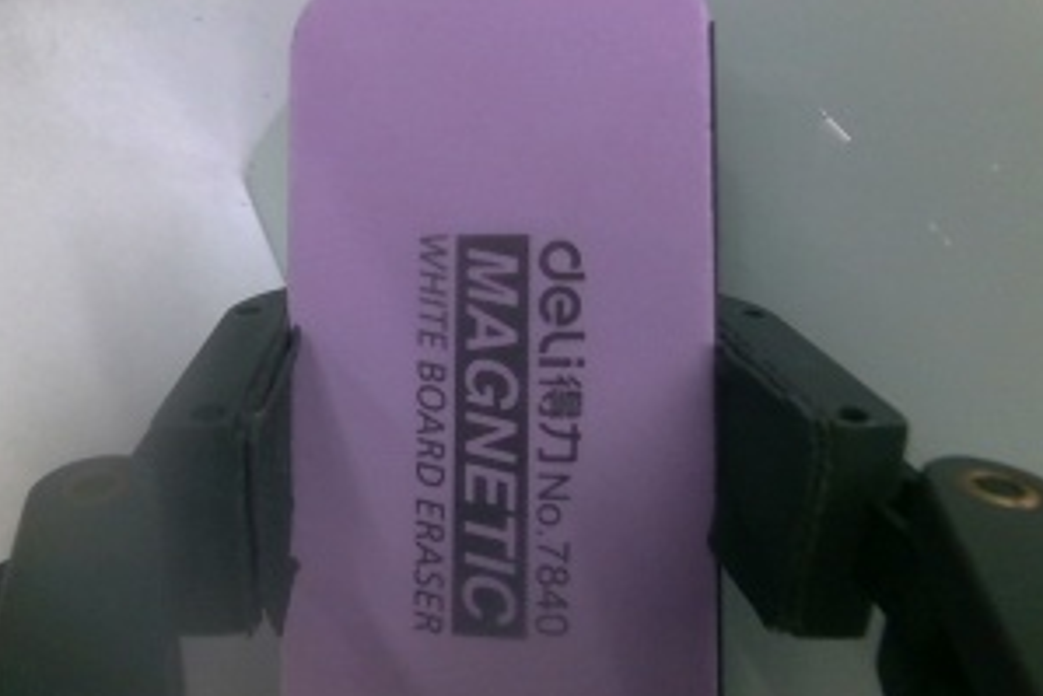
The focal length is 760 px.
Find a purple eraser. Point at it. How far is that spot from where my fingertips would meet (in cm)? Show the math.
Where the fingertips would meet: at (482, 344), depth ~ 11.2 cm
Purple eraser: at (502, 599), depth ~ 7.6 cm
Forward = object depth - fingertip depth = 7.6 - 11.2 = -3.6 cm
Right of the fingertips ~ -0.1 cm
Down from the fingertips ~ 2.3 cm
Total distance = sqrt(forward**2 + right**2 + down**2) = sqrt((-3.6)**2 + (-0.1)**2 + 2.3**2) = 4.3 cm
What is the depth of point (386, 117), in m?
0.08
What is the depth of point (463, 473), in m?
0.08
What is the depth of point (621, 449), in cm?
7.6
